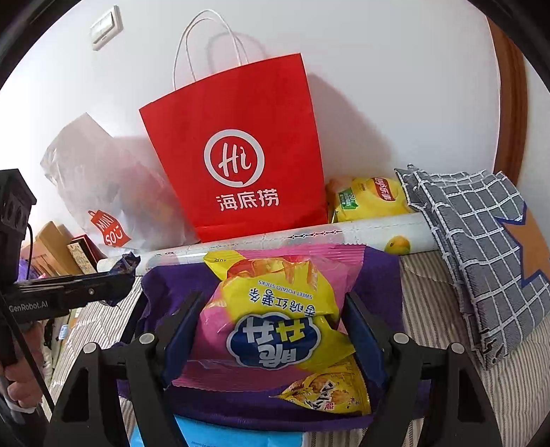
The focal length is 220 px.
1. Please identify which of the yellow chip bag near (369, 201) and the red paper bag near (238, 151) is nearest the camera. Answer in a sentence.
Between the yellow chip bag near (369, 201) and the red paper bag near (238, 151), the lens is nearest to the red paper bag.
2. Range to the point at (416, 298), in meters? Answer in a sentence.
The point at (416, 298) sits 0.218 m from the camera.
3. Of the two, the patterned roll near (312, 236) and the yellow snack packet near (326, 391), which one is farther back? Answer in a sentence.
Between the patterned roll near (312, 236) and the yellow snack packet near (326, 391), the more distant from the lens is the patterned roll.
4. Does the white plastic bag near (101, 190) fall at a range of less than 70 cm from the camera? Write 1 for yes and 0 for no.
1
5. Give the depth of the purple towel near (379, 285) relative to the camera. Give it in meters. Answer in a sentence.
The distance from the camera to the purple towel near (379, 285) is 0.217 m.
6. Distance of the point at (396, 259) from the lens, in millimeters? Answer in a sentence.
The depth of the point at (396, 259) is 246 mm.
